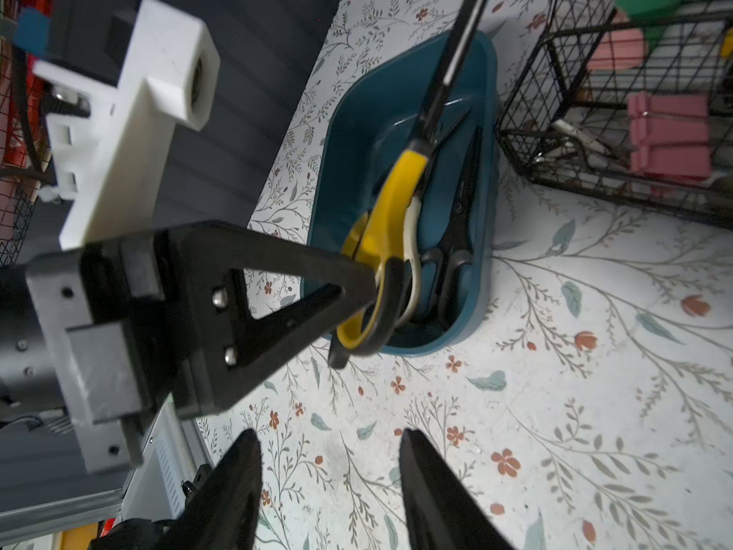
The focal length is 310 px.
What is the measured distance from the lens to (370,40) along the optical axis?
0.415 meters

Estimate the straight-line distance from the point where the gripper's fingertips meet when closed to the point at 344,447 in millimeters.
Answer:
233

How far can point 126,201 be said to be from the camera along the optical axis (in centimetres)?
10.0

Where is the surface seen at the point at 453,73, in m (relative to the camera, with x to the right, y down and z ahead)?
(0.030, -0.068, 0.114)

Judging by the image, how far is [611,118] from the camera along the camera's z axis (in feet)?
0.766

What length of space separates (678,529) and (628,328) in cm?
9.6

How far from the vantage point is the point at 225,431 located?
0.417 m

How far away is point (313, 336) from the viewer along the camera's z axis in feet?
0.419

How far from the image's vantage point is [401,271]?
0.399ft

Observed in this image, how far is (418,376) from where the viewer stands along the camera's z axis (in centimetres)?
27.6

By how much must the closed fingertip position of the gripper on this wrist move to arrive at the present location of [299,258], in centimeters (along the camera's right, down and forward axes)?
(-1.7, -5.5, 2.3)

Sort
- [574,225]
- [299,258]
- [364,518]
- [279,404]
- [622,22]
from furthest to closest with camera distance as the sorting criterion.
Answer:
[279,404] → [364,518] → [574,225] → [622,22] → [299,258]

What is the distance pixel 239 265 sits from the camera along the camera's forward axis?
0.353 ft

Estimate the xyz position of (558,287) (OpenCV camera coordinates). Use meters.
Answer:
(0.133, 0.008, 0.232)

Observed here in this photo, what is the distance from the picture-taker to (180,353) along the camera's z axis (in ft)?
0.341

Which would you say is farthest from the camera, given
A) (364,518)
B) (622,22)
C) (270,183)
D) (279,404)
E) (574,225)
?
(270,183)

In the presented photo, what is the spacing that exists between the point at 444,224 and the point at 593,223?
10.6 cm

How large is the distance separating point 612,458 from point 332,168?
29.8 cm

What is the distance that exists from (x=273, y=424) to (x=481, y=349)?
0.850 ft

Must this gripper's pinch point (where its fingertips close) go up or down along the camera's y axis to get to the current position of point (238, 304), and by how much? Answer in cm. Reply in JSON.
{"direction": "up", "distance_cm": 3.8}

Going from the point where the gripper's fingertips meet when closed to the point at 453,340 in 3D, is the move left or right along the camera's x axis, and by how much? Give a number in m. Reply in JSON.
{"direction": "right", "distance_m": 0.064}

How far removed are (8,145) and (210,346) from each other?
11.29 inches

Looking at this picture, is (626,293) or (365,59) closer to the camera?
(626,293)

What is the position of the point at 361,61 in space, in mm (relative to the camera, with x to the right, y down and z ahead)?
(-10, -273, 418)

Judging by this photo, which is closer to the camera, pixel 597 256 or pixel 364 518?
pixel 597 256

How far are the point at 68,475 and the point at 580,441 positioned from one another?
0.757m
